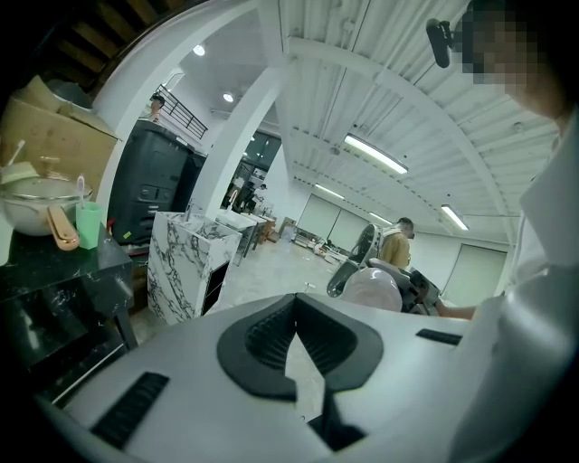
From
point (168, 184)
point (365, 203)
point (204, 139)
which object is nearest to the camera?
point (168, 184)

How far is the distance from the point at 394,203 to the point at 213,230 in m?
4.84

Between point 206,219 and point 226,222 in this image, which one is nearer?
point 206,219

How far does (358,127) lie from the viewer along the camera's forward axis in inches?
71.77

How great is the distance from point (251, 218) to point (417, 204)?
434.9 centimetres

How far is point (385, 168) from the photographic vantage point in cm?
252.5

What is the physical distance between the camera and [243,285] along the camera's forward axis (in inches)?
69.32

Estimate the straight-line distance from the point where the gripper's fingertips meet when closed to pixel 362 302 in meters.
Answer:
0.09

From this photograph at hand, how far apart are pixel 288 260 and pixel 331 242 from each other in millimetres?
2535

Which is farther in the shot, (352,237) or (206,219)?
(352,237)

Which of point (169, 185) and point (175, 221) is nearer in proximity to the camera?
point (175, 221)

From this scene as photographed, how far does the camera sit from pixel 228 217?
1.58 m

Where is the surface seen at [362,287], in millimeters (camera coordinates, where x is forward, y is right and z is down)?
(152, 87, 70)

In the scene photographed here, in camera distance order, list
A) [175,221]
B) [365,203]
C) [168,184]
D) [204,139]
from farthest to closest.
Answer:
1. [204,139]
2. [365,203]
3. [168,184]
4. [175,221]

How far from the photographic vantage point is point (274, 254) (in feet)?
11.73

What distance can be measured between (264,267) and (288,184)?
12.684 feet

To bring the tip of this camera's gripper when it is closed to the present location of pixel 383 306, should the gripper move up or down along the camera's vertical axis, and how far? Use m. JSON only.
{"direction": "down", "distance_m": 0.038}

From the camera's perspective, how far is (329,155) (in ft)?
10.33

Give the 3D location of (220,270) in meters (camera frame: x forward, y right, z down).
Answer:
(0.906, -0.516, 0.292)

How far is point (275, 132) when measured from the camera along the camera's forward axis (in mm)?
5581

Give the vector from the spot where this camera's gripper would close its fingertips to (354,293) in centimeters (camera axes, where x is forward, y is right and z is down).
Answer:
(4.3, 6.9, 2.5)

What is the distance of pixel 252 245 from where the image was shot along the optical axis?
3.15 m

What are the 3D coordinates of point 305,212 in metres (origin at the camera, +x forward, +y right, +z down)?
(5.379, 0.536, -0.702)

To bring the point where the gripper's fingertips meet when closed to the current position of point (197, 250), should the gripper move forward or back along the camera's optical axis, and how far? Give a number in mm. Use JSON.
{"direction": "forward", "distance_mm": 536}

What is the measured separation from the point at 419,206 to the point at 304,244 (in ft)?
13.52

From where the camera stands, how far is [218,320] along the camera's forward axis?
66 millimetres

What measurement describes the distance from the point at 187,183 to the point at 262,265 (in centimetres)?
192.4
